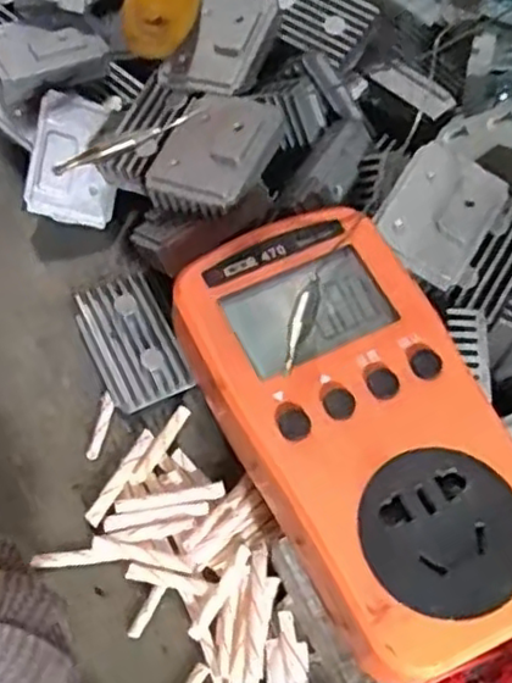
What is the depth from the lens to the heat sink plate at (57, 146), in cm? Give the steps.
Edges: (69, 93), (69, 225)
True span across the view: about 4.9 cm
Span in the image = 225 - 93 = 132 px
Focal length: about 770 px
Depth = focal length * true span / span in the image = 770 * 4.9 / 132 = 28.6 cm
